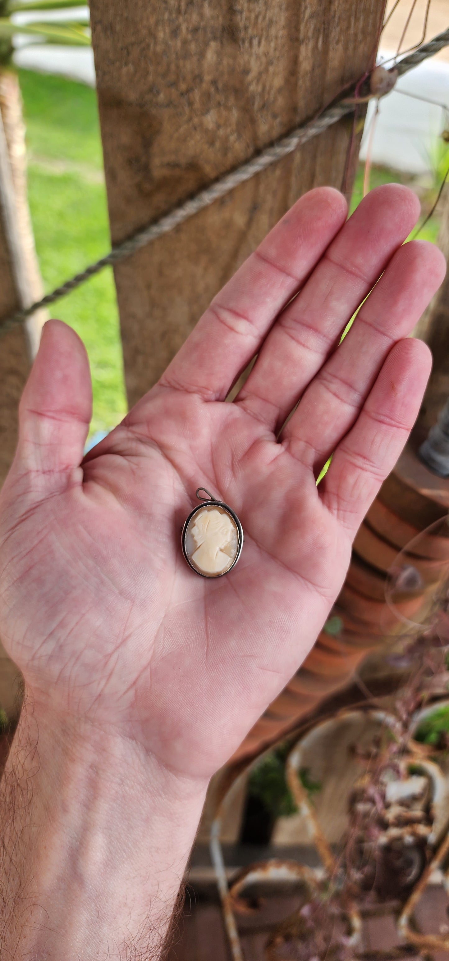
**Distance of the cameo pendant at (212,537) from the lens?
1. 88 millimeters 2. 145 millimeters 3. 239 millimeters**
3

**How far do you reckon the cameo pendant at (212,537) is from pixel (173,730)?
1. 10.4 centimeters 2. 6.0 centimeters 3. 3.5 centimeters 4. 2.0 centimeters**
2

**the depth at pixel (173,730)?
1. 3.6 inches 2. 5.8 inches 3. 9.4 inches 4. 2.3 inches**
3

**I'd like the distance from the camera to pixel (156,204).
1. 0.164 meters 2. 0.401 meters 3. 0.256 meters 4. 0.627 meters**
3

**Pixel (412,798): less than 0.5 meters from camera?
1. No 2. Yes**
2

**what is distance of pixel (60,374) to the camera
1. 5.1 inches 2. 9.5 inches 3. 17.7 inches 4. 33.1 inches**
2

